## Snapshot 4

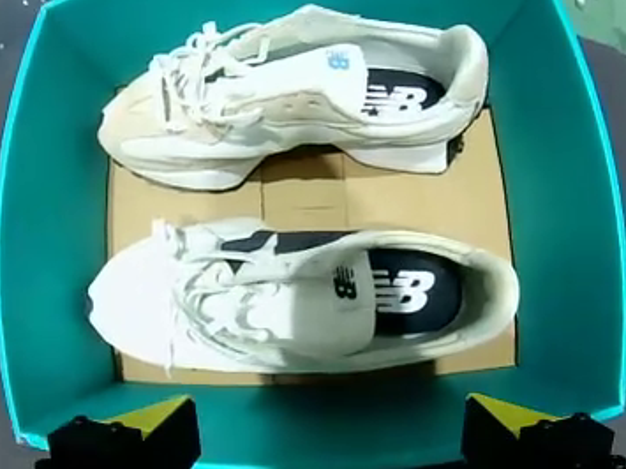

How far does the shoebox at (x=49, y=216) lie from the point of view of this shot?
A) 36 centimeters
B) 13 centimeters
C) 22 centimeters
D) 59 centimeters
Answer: C
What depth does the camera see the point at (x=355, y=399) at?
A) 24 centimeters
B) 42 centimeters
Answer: A
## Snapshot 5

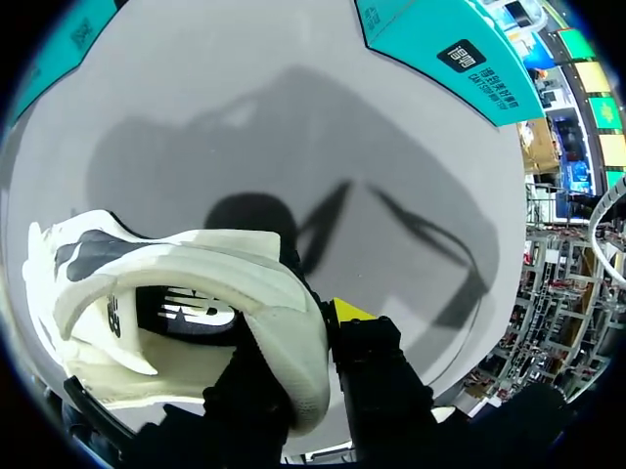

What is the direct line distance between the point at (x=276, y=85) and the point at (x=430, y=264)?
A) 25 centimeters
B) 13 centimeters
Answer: A
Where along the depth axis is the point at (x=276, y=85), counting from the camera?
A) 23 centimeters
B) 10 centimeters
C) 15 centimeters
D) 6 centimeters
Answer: C
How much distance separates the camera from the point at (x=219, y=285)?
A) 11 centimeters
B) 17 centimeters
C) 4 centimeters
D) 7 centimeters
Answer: D
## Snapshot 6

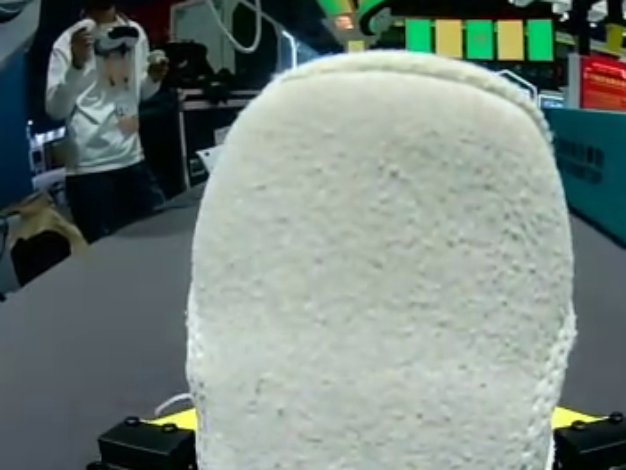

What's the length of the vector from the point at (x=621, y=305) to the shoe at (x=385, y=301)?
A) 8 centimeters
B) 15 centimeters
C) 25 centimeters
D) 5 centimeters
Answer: C
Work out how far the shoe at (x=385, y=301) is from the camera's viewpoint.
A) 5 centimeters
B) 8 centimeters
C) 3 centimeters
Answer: A
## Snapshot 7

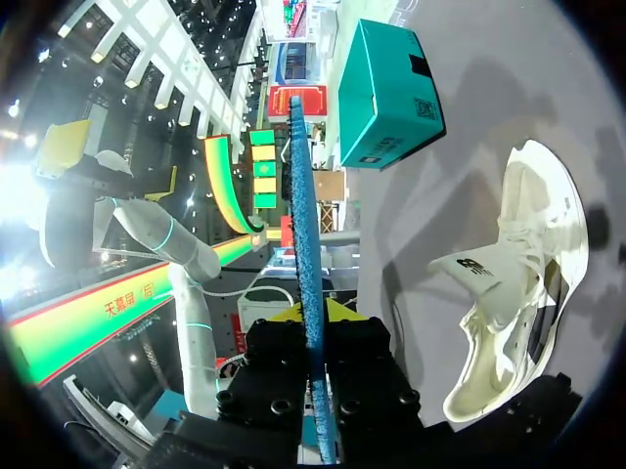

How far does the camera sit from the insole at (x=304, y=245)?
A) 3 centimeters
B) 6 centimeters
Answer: B
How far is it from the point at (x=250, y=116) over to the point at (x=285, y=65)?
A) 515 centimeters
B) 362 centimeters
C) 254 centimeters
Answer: C
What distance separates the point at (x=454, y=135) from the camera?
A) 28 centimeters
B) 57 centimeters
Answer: A
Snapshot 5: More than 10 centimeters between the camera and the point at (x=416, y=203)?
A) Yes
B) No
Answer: A
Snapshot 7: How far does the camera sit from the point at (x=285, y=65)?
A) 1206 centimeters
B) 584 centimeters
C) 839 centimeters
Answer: B
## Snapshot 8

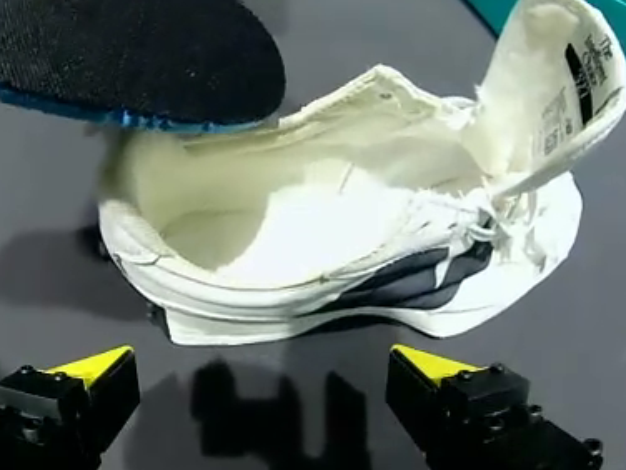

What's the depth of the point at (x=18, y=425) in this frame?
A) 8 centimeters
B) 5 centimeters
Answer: B
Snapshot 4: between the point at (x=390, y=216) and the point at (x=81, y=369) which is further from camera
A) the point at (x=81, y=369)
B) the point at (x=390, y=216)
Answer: B
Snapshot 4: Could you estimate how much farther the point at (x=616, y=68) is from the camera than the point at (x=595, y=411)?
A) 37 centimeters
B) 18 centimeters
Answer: B
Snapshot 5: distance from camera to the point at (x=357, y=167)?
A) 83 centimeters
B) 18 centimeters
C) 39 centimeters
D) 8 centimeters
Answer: B
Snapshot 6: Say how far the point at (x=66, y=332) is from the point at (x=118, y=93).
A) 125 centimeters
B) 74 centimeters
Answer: A
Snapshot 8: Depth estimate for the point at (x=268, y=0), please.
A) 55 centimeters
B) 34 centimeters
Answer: B
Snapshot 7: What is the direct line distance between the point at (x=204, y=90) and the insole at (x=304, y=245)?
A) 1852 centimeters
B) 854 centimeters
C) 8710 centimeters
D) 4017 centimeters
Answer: B
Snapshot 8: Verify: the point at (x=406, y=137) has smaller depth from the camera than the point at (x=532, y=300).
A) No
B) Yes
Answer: B
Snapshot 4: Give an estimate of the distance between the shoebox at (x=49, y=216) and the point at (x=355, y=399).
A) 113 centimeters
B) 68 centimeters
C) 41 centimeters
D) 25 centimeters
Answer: D
